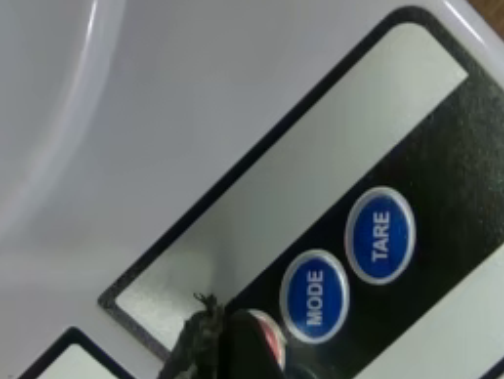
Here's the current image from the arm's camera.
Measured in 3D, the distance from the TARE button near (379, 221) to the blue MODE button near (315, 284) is 1.4 cm.
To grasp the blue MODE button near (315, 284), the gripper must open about 1.1 cm.
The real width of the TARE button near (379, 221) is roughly 1.1 cm.
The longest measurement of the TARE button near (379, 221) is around 1.6 cm.
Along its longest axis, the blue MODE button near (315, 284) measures 1.5 cm.
